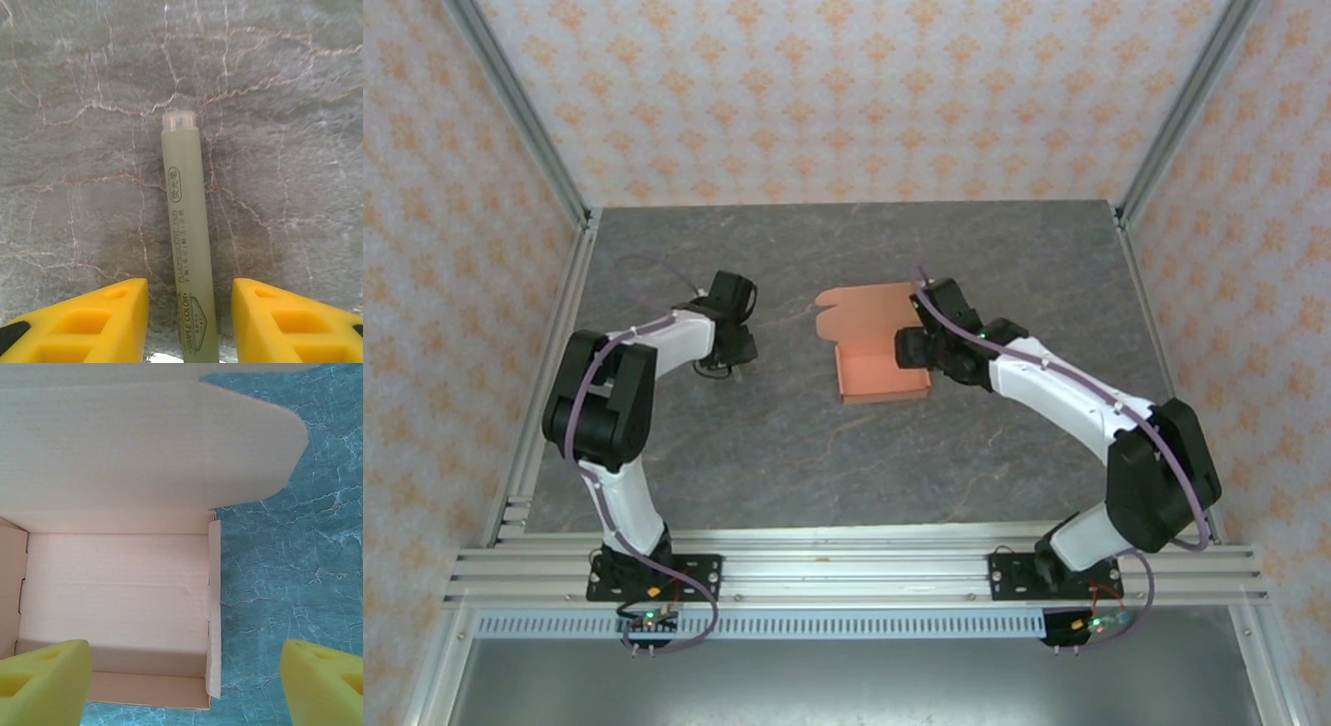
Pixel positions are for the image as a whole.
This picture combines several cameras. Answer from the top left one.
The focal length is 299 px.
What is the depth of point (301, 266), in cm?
9.6
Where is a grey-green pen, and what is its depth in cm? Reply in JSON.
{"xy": [188, 242], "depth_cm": 8.6}
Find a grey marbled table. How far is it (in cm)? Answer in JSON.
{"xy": [341, 113], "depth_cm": 9.4}
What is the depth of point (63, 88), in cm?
9.5
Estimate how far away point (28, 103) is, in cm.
9.5
